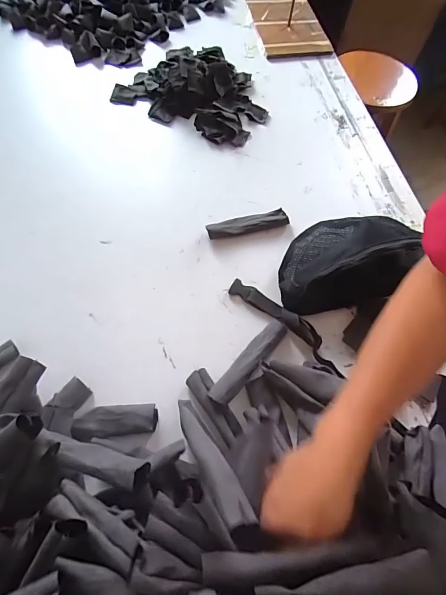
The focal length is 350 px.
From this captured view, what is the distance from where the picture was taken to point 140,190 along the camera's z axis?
2.170 ft

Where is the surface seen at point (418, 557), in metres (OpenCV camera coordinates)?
(0.162, 0.211, 0.323)

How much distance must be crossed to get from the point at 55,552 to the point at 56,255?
1.365ft

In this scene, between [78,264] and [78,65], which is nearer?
[78,264]

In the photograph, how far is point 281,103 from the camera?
30.90 inches

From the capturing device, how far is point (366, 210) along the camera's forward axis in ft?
2.222

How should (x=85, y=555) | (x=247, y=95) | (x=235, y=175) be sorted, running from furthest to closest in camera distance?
(x=247, y=95)
(x=235, y=175)
(x=85, y=555)

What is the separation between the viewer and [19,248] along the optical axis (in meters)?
0.596

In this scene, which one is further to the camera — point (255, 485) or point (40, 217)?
point (40, 217)

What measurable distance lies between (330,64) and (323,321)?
2.273 ft

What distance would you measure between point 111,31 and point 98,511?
37.99 inches

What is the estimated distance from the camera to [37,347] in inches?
21.02

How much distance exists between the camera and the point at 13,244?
1.963 ft

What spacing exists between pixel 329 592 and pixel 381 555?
2.12 inches

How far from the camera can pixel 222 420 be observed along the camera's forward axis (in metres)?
0.500

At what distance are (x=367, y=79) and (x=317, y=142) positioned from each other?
2.338ft

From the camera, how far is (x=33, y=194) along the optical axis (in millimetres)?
647

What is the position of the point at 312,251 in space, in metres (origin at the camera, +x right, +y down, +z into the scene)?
(0.150, -0.081, 0.588)

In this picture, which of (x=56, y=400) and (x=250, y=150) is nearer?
(x=56, y=400)

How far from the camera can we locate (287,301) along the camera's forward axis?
0.568 m

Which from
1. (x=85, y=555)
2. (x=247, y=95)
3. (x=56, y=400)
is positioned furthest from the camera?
(x=247, y=95)

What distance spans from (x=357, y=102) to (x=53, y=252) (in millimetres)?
756

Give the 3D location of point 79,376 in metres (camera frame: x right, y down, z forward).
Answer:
(-0.206, 0.108, 0.526)
